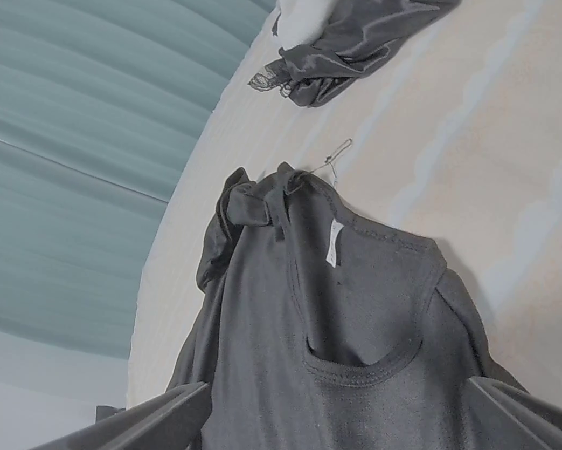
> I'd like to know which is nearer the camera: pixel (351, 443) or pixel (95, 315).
pixel (351, 443)
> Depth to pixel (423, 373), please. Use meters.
0.11
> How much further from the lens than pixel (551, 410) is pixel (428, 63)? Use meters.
0.13
